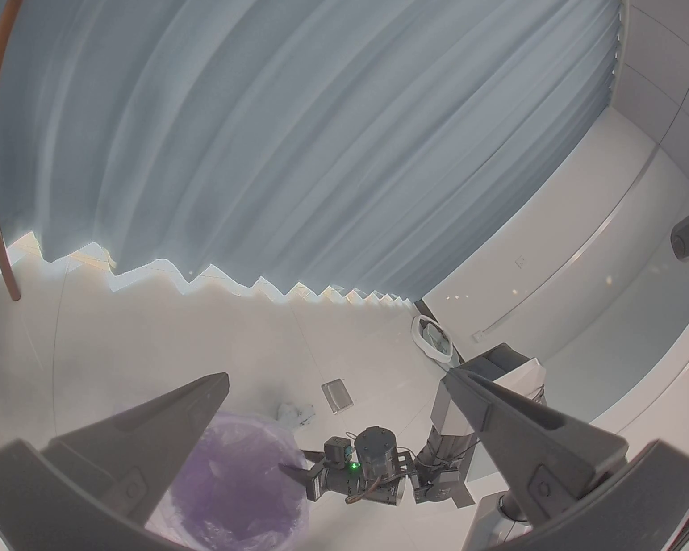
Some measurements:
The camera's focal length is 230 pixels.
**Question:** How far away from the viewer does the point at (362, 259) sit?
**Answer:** 109.8 centimeters.

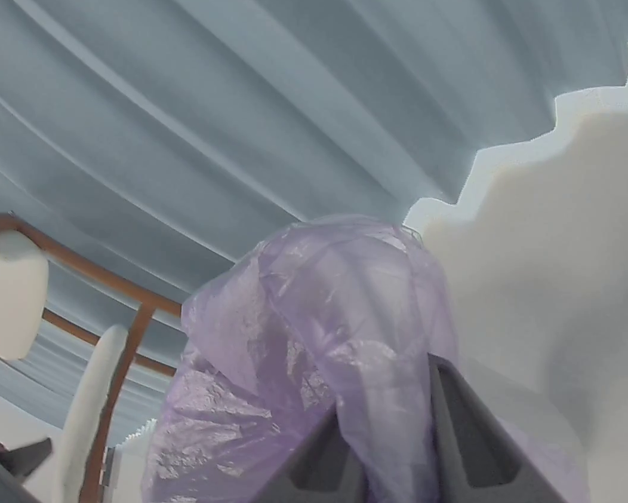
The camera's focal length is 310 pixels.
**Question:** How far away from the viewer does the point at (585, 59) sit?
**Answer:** 32.0 centimeters.

